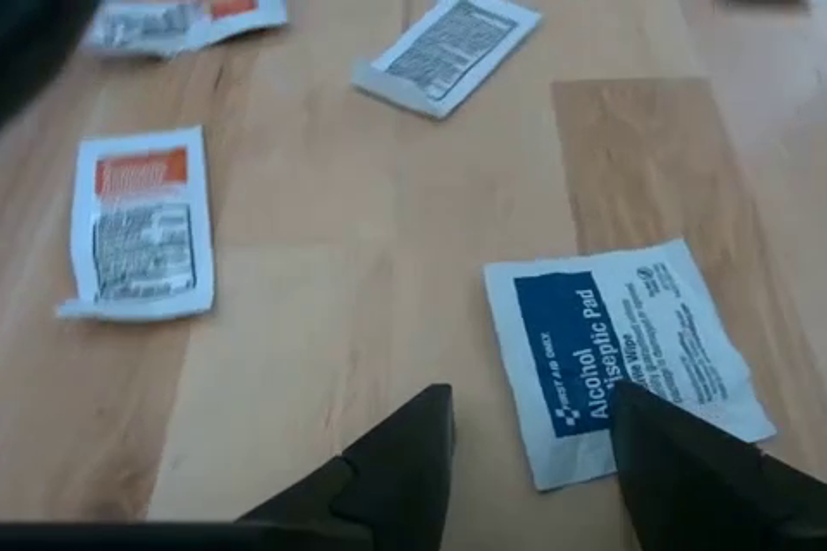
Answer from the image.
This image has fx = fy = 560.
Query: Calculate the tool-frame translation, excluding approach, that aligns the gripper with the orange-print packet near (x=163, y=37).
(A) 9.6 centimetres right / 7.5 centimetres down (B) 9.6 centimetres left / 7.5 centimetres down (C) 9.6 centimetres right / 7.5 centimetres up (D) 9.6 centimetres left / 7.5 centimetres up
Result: D
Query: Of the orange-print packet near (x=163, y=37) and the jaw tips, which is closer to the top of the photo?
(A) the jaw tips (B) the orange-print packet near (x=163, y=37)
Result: B
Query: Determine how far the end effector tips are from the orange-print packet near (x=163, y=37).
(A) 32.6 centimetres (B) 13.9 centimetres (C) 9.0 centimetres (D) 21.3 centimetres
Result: B
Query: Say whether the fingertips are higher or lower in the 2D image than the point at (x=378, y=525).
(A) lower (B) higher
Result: B
